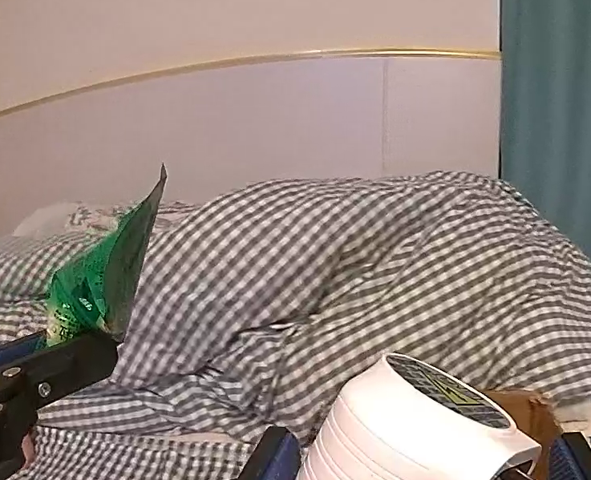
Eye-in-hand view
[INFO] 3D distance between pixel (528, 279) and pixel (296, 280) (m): 0.313
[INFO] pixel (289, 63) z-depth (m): 1.377
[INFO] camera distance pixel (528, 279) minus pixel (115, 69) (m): -0.875
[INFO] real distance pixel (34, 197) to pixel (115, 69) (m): 0.557
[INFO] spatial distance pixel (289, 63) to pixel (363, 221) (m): 0.871
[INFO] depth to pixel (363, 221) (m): 0.664
